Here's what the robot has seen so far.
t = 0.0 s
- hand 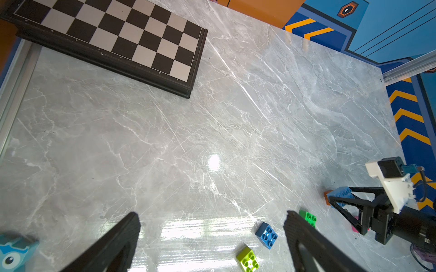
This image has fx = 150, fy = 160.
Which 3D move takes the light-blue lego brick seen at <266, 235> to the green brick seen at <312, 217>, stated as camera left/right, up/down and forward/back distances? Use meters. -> right: 0.124, up: 0.011 and forward: 0.046
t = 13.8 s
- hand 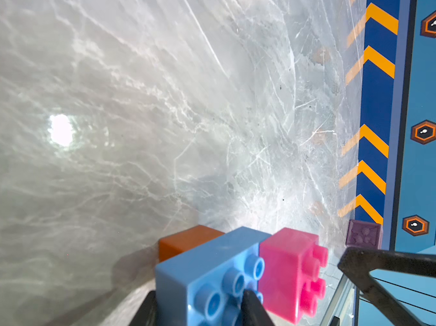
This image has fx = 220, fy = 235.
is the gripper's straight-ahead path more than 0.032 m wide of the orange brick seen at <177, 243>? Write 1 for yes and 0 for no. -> 0
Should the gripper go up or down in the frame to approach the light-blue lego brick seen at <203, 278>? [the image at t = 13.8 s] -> up
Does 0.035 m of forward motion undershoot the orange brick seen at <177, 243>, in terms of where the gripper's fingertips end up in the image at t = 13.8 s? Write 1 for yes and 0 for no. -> 0
